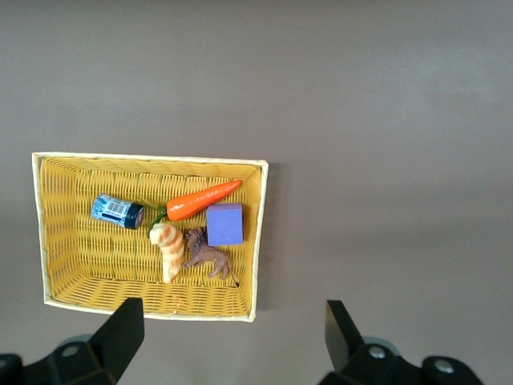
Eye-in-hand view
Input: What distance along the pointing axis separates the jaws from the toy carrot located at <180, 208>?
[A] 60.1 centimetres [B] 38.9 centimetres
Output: [B]
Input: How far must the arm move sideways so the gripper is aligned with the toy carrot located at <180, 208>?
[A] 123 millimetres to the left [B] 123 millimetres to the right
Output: [A]
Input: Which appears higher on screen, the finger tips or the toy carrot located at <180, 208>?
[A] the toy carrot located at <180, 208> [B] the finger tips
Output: [A]
